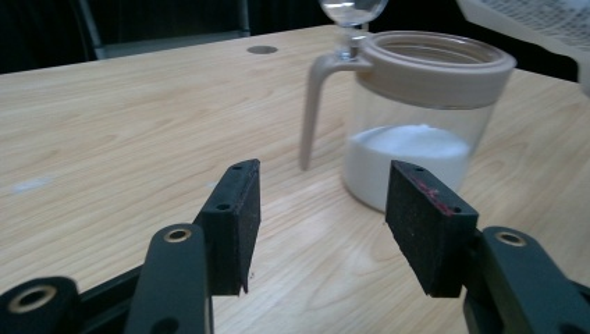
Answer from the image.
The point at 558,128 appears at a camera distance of 11 inches.
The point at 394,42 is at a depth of 7 inches.
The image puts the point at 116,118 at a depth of 11 inches.
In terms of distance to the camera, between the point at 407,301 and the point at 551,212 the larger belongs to the point at 551,212.
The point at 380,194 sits 7 inches from the camera.
